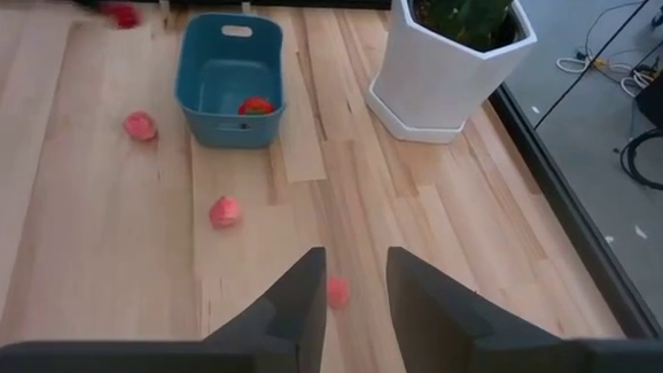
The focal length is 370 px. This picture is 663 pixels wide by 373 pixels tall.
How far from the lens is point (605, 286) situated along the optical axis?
0.370 meters

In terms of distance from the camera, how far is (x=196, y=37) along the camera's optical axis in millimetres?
420

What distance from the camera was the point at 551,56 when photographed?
215.8cm

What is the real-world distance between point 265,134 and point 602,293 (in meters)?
0.375

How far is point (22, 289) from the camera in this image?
0.284m

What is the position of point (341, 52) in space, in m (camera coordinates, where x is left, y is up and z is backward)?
(-0.013, 0.184, -0.516)

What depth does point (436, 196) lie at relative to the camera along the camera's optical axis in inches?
15.93

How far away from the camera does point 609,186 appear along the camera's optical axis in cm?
166.2

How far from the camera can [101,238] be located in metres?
0.317

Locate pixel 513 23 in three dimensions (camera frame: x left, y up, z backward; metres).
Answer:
(-0.177, 0.159, -0.367)

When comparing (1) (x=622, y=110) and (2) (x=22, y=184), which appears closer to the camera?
(2) (x=22, y=184)

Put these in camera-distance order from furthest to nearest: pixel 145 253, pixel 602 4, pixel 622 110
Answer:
pixel 602 4, pixel 622 110, pixel 145 253

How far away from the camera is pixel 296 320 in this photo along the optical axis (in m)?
0.063

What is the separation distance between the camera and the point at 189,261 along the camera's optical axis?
31.9 centimetres

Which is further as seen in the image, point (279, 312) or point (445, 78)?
point (445, 78)

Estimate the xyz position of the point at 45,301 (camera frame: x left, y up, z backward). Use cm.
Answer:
(22.2, -8.9, -28.2)

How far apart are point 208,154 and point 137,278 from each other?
14.0 cm

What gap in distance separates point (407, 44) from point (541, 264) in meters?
0.259

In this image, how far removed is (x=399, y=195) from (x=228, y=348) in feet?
1.220

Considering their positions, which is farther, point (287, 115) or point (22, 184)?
point (287, 115)

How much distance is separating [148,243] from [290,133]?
186 mm

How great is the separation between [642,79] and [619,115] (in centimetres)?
41.8

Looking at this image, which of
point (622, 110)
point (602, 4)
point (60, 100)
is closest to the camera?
point (60, 100)
